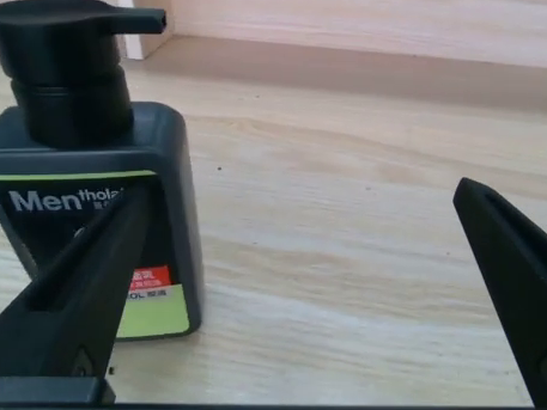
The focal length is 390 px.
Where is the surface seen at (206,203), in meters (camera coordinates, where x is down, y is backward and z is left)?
(0.000, -0.260, 0.044)

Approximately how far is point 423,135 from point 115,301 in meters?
0.299

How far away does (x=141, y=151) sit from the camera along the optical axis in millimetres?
120

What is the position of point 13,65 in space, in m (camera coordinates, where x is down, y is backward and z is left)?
(-0.037, -0.104, 0.068)

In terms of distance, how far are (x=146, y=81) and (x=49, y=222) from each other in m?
0.304

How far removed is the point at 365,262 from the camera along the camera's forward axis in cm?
22.2

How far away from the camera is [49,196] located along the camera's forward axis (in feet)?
0.409

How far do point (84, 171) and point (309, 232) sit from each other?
14.5cm

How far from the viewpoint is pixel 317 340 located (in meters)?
0.185

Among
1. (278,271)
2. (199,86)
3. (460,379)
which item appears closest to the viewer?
(460,379)

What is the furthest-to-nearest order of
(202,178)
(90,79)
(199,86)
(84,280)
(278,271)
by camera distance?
1. (199,86)
2. (202,178)
3. (278,271)
4. (90,79)
5. (84,280)

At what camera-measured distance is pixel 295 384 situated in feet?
0.556

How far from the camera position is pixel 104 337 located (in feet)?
0.282

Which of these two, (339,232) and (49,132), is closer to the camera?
(49,132)

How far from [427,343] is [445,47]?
0.379m

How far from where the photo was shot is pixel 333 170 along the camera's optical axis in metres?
0.289

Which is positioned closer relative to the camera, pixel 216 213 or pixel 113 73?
pixel 113 73

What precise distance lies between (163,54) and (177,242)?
37.3cm

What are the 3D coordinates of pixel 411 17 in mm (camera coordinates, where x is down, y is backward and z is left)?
(-205, -427, -150)

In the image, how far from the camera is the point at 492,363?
0.176 m

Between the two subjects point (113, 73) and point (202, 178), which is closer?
point (113, 73)

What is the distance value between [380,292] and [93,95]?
162mm

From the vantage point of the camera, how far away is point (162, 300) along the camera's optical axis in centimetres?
16.4
